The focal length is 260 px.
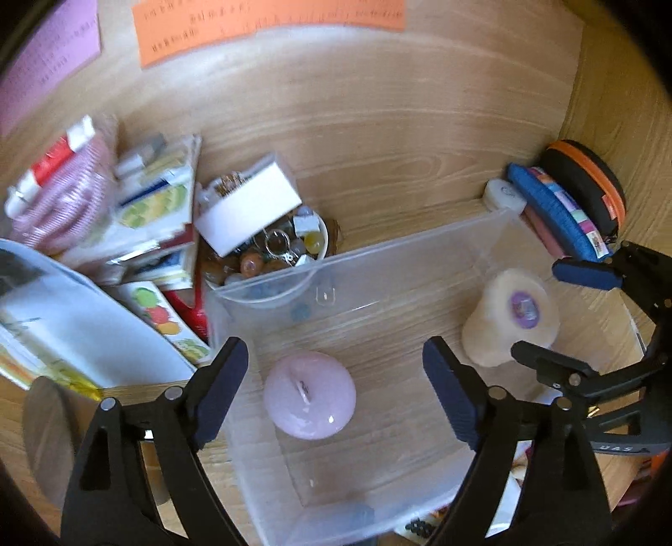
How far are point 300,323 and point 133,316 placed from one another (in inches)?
5.38

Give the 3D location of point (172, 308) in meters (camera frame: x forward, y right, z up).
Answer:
(0.140, -0.104, -0.023)

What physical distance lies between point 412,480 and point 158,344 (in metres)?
0.209

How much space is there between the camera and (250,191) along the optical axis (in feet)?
0.500

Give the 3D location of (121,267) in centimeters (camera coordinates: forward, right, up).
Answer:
(10.5, -11.7, 0.3)

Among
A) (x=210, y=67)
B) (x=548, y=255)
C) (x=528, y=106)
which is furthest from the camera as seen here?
(x=528, y=106)

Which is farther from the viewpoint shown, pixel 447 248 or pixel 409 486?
pixel 447 248

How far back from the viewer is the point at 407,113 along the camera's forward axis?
0.206 m

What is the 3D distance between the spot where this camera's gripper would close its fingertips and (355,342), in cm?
8.2

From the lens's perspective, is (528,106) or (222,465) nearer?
(222,465)

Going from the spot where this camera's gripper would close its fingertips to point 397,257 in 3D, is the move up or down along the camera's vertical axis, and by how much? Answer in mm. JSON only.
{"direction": "up", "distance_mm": 46}

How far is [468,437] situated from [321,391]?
0.100 m

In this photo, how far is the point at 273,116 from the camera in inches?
6.99

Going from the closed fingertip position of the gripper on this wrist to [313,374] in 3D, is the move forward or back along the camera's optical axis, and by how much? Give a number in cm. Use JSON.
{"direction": "forward", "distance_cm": 2.0}

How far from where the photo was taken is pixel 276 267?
185 mm

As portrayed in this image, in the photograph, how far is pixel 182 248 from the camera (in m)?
0.141

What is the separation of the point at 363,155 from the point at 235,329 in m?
0.193

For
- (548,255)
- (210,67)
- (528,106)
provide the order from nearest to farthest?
(210,67) → (548,255) → (528,106)

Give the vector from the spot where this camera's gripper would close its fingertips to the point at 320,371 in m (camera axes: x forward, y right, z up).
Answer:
(0.022, -0.010, -0.027)

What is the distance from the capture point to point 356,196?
0.267 meters

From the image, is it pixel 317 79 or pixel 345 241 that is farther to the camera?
pixel 345 241

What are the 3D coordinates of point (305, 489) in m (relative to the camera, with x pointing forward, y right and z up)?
(0.137, -0.022, -0.156)

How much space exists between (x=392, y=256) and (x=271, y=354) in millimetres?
125

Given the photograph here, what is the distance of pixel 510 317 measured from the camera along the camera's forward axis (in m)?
0.142

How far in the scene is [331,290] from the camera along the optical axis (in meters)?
0.198

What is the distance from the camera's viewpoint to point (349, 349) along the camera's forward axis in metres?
0.205

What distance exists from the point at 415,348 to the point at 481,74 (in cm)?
28.6
